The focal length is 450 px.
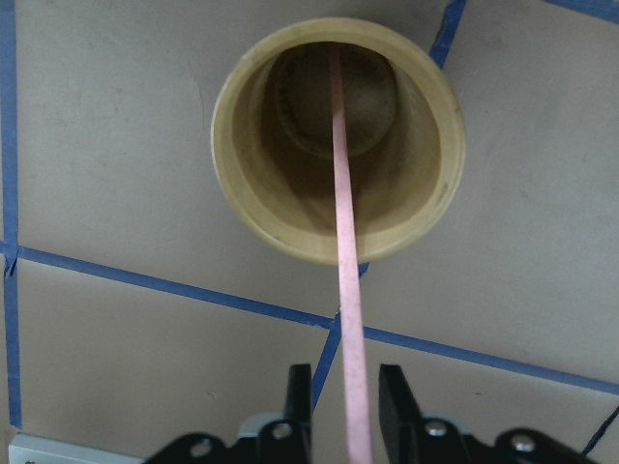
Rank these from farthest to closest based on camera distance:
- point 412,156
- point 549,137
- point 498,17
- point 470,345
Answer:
point 470,345 > point 549,137 > point 498,17 > point 412,156

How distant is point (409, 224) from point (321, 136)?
0.12m

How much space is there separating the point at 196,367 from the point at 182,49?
232 mm

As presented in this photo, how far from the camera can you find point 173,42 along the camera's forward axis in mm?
248

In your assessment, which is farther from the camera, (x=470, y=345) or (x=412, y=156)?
(x=470, y=345)

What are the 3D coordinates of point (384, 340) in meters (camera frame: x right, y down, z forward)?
(0.051, 0.083, 0.332)

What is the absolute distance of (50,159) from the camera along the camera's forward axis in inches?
11.03

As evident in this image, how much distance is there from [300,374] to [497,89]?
0.648 ft

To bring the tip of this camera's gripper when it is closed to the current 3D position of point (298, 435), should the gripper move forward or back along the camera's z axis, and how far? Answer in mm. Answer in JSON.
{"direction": "back", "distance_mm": 48}

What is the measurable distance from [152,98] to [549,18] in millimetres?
225

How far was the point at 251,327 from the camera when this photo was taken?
33.1cm

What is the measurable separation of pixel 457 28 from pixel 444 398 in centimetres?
27.0

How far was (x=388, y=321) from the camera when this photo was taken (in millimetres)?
325

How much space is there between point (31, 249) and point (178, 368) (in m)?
0.14

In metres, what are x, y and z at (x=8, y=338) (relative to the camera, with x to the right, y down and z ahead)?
(-0.238, 0.085, 0.344)

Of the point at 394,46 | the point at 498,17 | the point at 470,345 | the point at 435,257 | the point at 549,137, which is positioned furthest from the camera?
the point at 470,345

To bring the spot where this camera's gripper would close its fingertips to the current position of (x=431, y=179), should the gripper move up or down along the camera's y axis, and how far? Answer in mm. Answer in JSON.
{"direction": "up", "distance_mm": 78}

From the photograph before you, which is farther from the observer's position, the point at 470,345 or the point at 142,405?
the point at 142,405

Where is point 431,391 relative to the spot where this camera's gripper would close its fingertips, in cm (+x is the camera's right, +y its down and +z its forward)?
(8.1, 6.8, 19.2)

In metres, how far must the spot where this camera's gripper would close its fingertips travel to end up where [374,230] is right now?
0.06

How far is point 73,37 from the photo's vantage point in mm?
249

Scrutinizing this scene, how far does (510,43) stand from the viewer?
0.24 meters

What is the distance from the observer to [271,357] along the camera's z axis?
343 mm

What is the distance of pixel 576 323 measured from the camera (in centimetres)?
32.0

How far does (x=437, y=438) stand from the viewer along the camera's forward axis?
10.9 centimetres

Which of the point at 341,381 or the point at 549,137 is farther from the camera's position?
the point at 341,381

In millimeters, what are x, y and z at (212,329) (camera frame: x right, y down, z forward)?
(-77, 75, 333)
